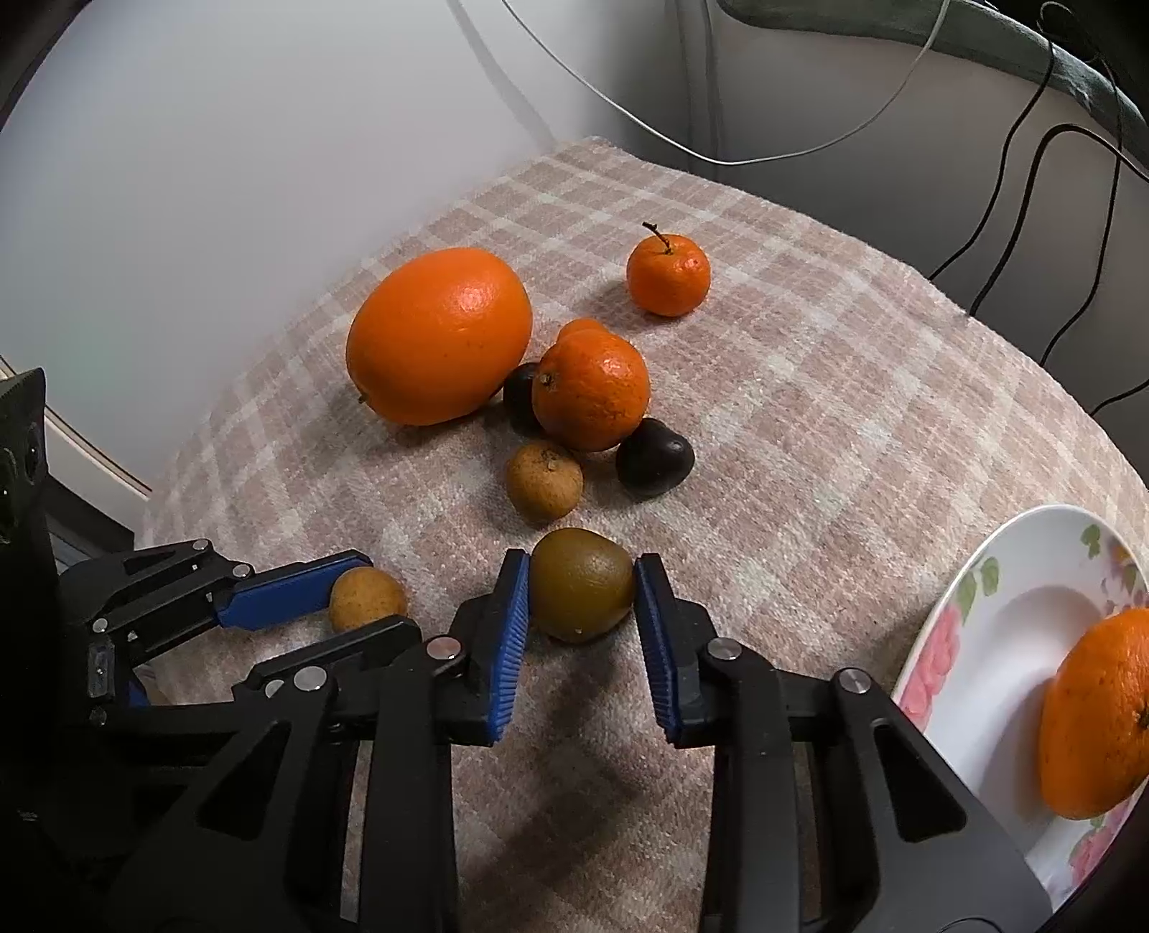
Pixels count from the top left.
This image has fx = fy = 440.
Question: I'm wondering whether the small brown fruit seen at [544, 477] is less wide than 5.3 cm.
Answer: Yep

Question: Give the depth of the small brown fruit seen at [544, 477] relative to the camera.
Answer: 14.4 cm

